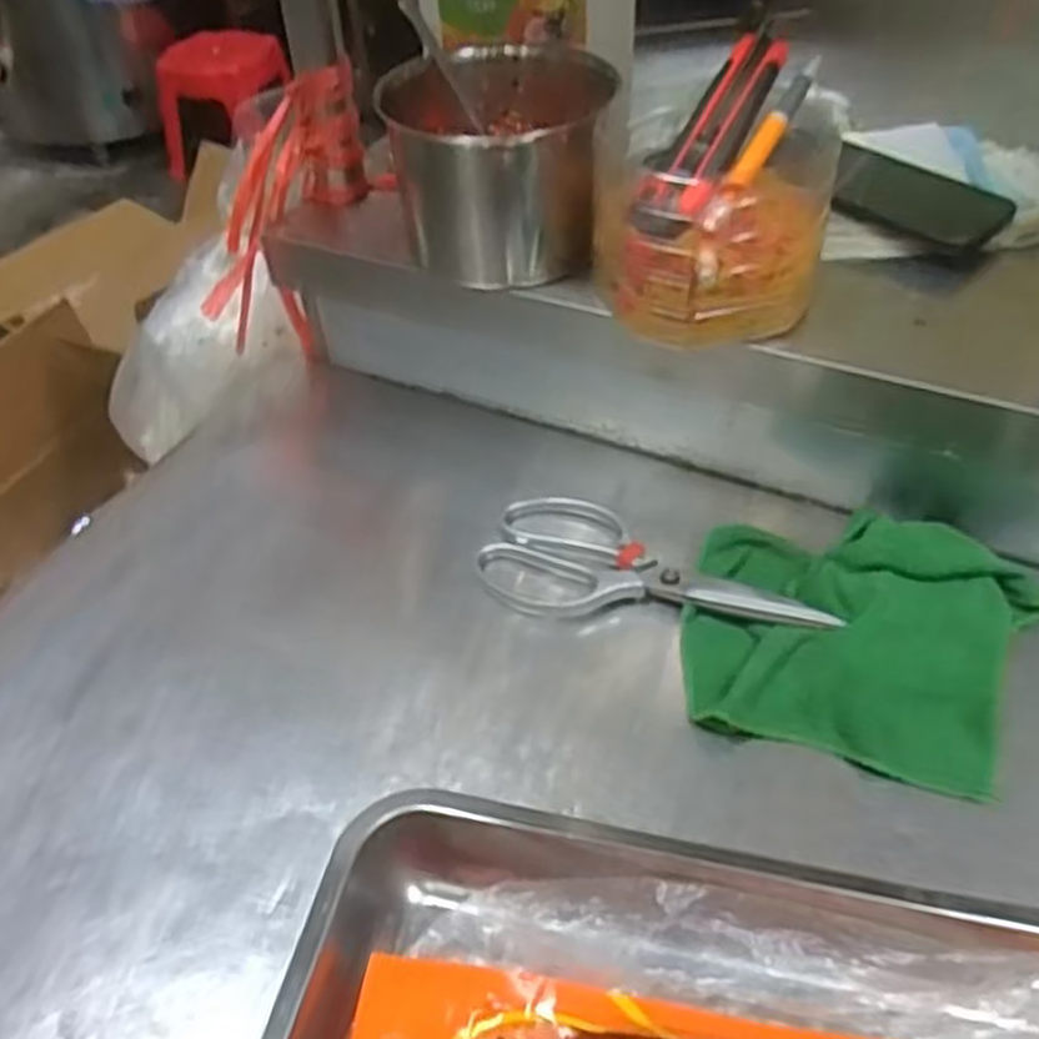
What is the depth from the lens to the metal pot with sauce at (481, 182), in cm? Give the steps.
Edge pixels: (496, 44), (496, 290)
True size across the line of sight ~ 16.5 cm
Size in the image = 290 - 44 = 246 px
Focal length ~ 950 px
Distance = focal length * true size / size in the image = 950 * 16.5 / 246 = 63.7 cm
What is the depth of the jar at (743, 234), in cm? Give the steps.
Edge pixels: (693, 83), (693, 346)
True size across the line of sight ~ 15.5 cm
Size in the image = 346 - 83 = 263 px
Distance = focal length * true size / size in the image = 950 * 15.5 / 263 = 56.0 cm
